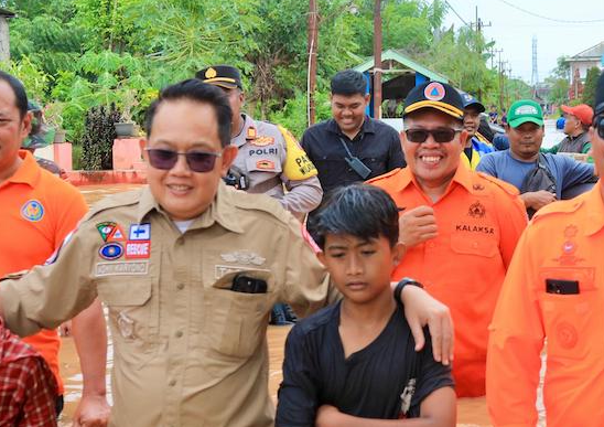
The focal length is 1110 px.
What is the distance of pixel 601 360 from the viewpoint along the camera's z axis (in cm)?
346

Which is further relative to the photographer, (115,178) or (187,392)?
(115,178)

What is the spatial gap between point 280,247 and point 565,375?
1.04 metres

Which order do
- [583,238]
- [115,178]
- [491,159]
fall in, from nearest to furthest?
[583,238]
[491,159]
[115,178]

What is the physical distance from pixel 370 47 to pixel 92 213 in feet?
171

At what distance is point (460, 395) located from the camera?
5.43 meters

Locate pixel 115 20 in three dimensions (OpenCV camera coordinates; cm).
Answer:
(-547, -569, 3364)

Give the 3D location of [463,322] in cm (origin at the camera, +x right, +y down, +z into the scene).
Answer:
(75, 51, 517)

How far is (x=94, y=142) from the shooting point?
28698mm

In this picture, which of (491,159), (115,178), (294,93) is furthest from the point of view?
(294,93)

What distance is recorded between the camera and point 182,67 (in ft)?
97.5

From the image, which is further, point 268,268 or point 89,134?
point 89,134

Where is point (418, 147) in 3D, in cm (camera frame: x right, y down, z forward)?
(54, -31, 516)

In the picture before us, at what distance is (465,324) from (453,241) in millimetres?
399

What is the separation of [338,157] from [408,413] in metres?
4.89

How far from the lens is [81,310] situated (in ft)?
12.8

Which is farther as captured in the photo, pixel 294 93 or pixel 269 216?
pixel 294 93

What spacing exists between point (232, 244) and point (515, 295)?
37.5 inches

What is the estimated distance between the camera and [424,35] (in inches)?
2855

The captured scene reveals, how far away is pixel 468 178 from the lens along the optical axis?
5.25 m

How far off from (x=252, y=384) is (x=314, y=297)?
14.7 inches

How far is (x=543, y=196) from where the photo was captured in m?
6.87

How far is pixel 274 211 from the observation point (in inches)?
149
